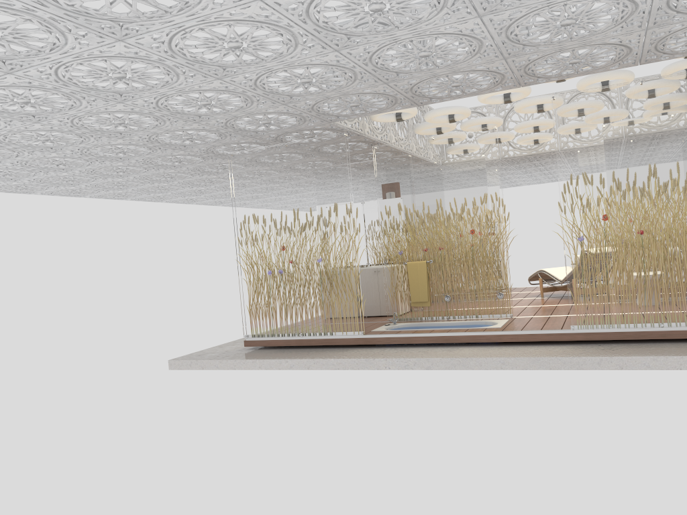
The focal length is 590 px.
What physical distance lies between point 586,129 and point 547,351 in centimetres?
243

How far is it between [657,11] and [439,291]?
4.57 metres

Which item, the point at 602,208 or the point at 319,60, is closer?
the point at 319,60

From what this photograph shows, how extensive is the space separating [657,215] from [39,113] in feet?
21.4

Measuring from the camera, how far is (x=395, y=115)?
8.98 meters

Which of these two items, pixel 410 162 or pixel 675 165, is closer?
pixel 675 165

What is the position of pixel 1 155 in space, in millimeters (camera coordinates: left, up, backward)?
(4650, 1380, -8078)

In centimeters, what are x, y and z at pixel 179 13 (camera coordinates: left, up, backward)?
(112, 166, -405)

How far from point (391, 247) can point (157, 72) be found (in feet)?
14.5

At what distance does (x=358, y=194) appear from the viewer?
10245mm

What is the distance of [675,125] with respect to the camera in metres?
6.11

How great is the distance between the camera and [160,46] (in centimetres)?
465

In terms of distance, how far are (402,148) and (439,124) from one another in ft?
4.81

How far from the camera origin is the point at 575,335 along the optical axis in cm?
660

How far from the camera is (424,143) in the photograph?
8459 millimetres

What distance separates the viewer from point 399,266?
869 cm

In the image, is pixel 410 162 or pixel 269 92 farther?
pixel 410 162

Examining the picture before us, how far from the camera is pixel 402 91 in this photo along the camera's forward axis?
6562 millimetres

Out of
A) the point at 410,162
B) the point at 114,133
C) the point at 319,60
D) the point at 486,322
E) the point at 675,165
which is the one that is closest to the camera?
the point at 319,60

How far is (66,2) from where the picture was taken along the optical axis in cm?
374

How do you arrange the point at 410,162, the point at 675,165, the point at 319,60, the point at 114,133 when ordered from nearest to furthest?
the point at 319,60 → the point at 675,165 → the point at 114,133 → the point at 410,162

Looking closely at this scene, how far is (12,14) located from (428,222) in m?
5.82

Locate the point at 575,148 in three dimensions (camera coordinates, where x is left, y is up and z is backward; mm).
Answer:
(-2539, 1191, -6499)
